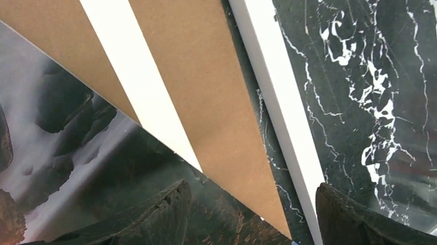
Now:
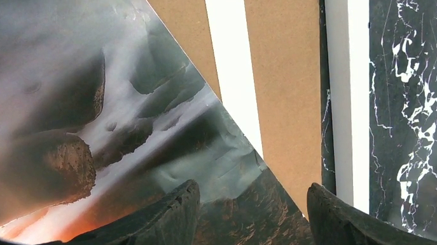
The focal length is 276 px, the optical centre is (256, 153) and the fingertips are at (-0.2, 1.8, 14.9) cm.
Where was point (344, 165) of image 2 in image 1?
[292, 162]
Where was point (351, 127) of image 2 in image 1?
[285, 124]
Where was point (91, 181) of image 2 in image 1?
[22, 226]
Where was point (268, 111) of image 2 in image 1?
[195, 123]
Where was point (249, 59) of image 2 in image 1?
[159, 78]
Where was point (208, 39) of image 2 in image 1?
[108, 66]
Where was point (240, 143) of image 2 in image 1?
[172, 161]
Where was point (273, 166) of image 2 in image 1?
[214, 177]
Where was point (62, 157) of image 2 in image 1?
out of view
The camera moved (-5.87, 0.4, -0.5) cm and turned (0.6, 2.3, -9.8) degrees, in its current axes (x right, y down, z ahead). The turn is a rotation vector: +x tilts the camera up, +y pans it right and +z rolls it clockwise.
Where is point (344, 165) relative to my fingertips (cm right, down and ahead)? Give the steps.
Match in image 1: (292, 162)
Lens distortion: small
Corrected for the turn = (292, 162) rotated by (-0.6, -2.3, 9.8) degrees = (279, 170)
Shift in x = 279 − 344 = -65 px
Pixels from centre = 279 − 256 = 23 px
Depth = (focal length × move right − pixels from centre × move ahead) / shift = (276 × (-5.87) − 23 × (-0.5)) / (-65) = (-1620.12 − (-11.5)) / (-65) = -1608.62 / (-65) = 24.7 cm
Right of the camera = (x − centre x) × depth / focal length = (344 − 256) × 24.7 / 276 = 7.9 cm
Down from the camera = (y − centre y) × depth / focal length = (165 − 153) × 24.7 / 276 = 1.1 cm
Offset = (right, down, depth) − fingertips = (7.9, 1.1, 24.7) − (-0.2, 1.8, 14.9) = (8.1, -0.7, 9.8) cm
Between the fingers? no
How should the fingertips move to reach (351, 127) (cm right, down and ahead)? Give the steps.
Match in image 1: (285, 124)
Lens distortion: small
Corrected for the turn = (285, 124) rotated by (-0.6, -2.3, 9.8) degrees = (278, 131)
Shift in x = 278 − 351 = -73 px
Pixels from centre = 278 − 256 = 22 px
Depth = (focal length × move right − pixels from centre × move ahead) / shift = (276 × (-5.87) − 22 × (-0.5)) / (-73) = (-1620.12 − (-11)) / (-73) = -1609.12 / (-73) = 22.0 cm
Right of the camera = (x − centre x) × depth / focal length = (351 − 256) × 22.0 / 276 = 7.6 cm
Down from the camera = (y − centre y) × depth / focal length = (127 − 153) × 22.0 / 276 = -2.1 cm
Offset = (right, down, depth) − fingertips = (7.6, -2.1, 22.0) − (-0.2, 1.8, 14.9) = (7.8, -3.9, 7.1) cm
Between the fingers? no
